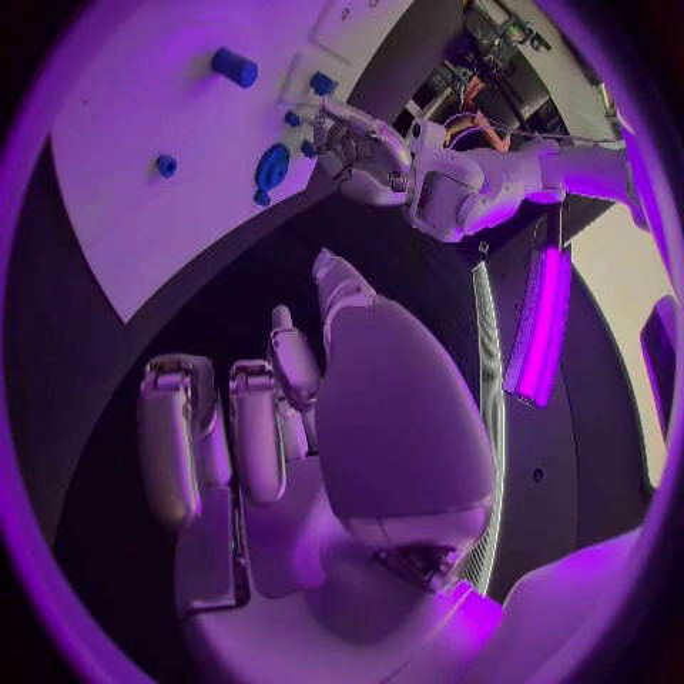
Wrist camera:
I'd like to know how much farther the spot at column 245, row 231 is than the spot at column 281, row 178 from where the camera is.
69 mm.
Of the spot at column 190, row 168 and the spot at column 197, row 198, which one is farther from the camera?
The spot at column 197, row 198.
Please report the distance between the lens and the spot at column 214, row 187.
165 mm.
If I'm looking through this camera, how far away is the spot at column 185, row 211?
149 mm.
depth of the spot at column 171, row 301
226 mm.
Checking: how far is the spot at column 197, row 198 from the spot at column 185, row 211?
17 mm.
